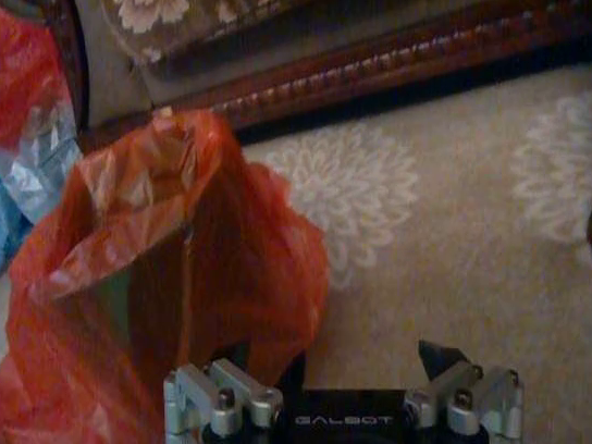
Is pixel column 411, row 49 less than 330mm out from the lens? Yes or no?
no
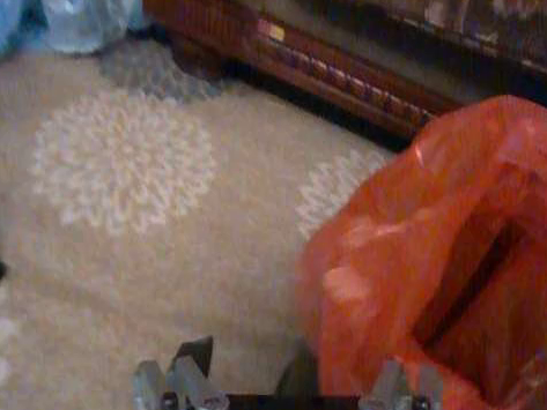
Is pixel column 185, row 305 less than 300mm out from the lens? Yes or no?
no
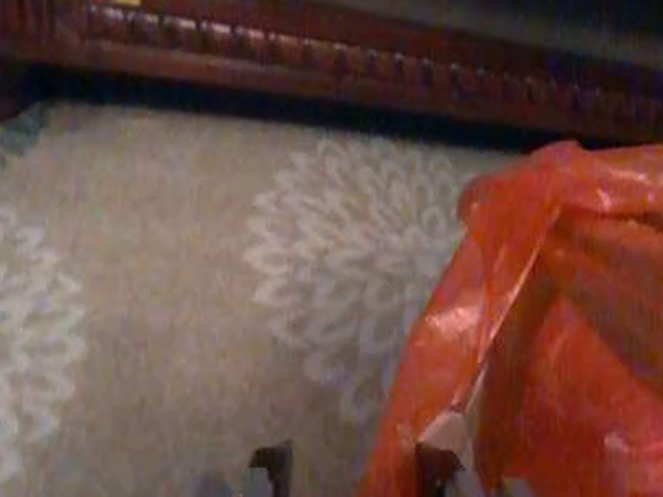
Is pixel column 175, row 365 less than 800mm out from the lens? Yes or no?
yes
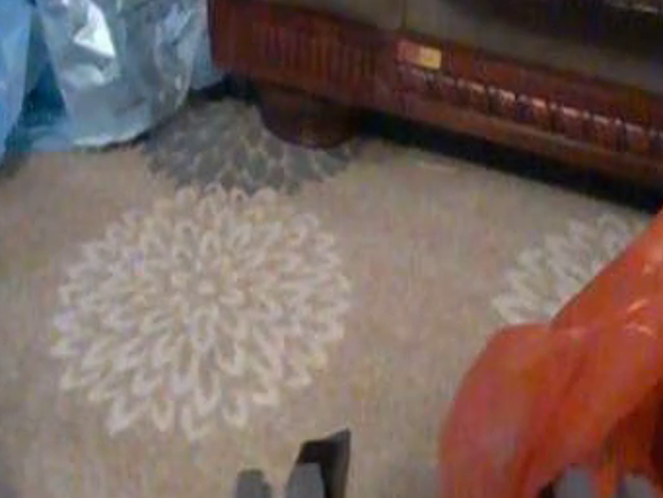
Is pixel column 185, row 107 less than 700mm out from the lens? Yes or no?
no
